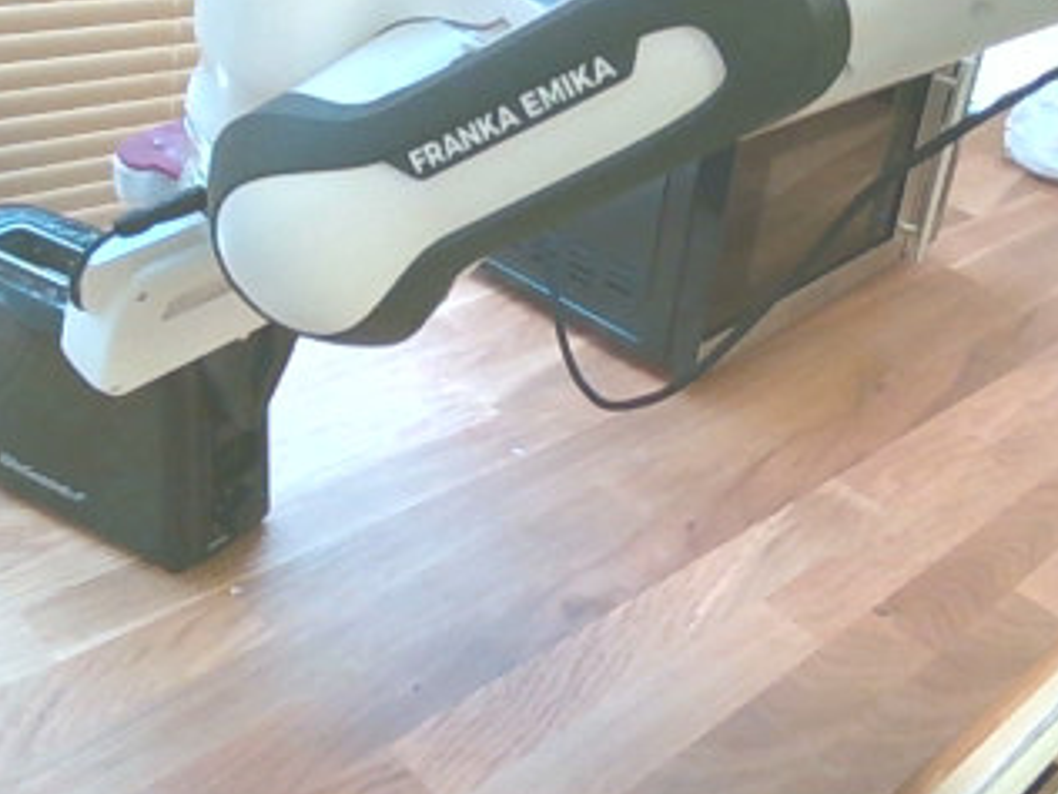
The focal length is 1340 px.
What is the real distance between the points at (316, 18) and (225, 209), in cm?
9.9
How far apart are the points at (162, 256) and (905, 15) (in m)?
0.360
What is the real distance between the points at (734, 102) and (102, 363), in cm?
35.1
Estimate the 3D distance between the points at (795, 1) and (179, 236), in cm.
34.3
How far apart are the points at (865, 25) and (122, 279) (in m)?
0.357
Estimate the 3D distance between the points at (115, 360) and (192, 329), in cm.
4.0
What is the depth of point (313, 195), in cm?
45.4
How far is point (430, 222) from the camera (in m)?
0.448
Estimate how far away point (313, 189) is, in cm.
45.4
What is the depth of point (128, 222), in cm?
57.6
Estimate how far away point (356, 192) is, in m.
0.450
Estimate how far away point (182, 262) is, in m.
0.595
